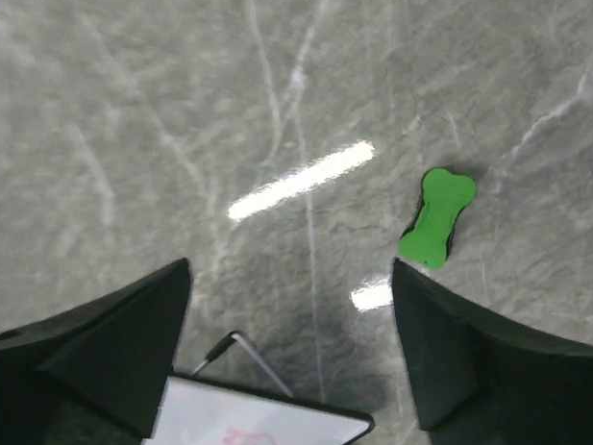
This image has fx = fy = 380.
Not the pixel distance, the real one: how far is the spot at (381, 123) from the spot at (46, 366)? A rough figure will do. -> About 274 mm.
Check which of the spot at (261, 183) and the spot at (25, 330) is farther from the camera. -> The spot at (261, 183).
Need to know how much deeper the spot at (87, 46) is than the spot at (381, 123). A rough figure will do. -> About 107 mm.
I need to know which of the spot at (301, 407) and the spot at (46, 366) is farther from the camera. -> The spot at (301, 407).
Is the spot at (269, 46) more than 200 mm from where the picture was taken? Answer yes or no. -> Yes.
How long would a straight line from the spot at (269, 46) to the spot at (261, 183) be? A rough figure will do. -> About 118 mm.
